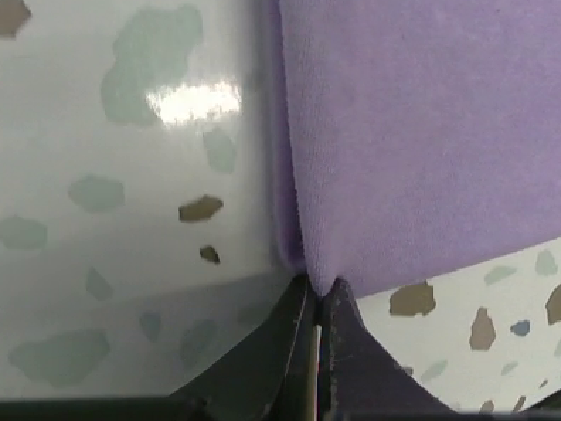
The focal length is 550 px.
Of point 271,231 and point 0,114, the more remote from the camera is point 271,231.
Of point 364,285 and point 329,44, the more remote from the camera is point 364,285.
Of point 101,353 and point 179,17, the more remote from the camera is point 101,353.
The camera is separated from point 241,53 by 5 inches.
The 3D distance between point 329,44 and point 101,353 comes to 3 inches.
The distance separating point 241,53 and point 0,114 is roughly 2 inches.
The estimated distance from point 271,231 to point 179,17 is 2 inches.
